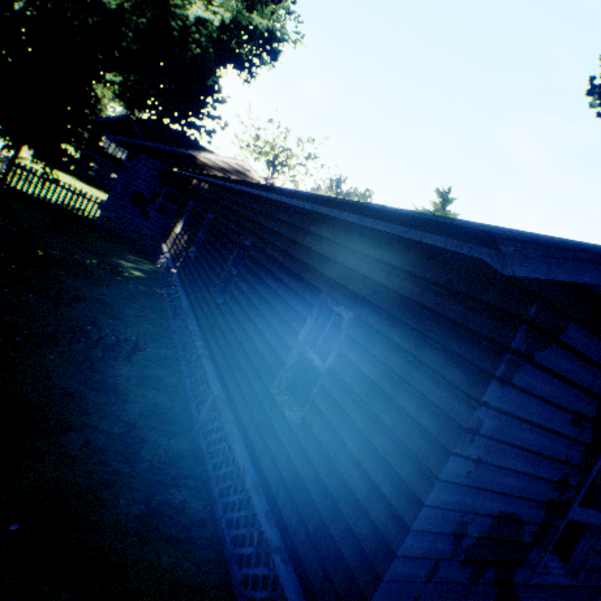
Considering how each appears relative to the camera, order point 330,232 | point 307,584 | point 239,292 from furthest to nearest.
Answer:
point 239,292 > point 330,232 > point 307,584

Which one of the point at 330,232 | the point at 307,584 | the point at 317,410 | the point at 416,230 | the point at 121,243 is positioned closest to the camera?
the point at 416,230

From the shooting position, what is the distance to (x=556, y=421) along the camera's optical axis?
3.59 metres

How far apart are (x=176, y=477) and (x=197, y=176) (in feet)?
26.0

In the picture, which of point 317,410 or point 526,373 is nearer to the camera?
point 526,373

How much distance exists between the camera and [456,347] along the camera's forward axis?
3.52 meters

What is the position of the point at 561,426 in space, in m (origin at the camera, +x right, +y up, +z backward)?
(2.41, -1.17, -3.64)

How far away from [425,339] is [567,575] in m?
3.50

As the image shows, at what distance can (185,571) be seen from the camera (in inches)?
202

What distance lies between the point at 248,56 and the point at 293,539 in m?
40.3

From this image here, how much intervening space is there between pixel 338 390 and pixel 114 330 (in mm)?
8000

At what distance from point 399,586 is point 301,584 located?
1114 millimetres

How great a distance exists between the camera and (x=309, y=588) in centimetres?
400

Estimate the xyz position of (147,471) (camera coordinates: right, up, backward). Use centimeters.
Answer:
(-222, -253, -652)

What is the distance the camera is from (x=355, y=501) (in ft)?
12.8

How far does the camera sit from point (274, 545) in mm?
4522

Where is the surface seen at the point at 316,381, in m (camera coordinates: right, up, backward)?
(0.46, -2.14, -11.19)

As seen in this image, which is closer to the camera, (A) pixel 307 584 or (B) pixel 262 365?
(A) pixel 307 584

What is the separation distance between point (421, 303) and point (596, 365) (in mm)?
1675

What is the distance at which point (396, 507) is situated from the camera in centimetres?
346

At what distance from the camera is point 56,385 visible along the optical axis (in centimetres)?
759

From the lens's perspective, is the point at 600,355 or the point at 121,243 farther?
the point at 121,243

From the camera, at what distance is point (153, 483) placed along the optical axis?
632cm
